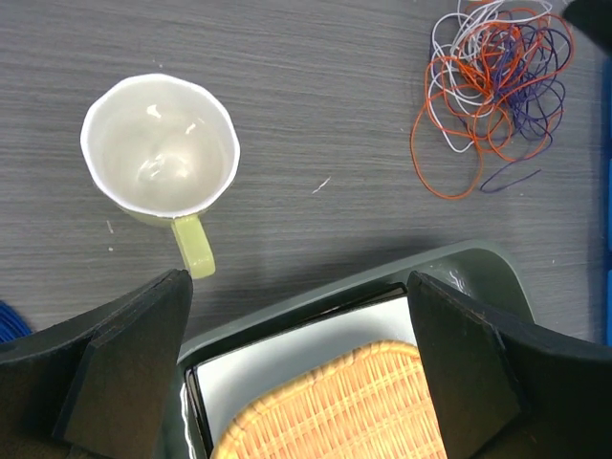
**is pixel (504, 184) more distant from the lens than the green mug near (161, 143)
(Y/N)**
Y

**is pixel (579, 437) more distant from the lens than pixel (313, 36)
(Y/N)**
N

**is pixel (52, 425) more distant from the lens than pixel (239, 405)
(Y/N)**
N

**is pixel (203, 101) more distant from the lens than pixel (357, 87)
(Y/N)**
N

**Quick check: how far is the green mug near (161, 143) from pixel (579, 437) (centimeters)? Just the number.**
30.2

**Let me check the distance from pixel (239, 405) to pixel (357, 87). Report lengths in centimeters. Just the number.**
31.3

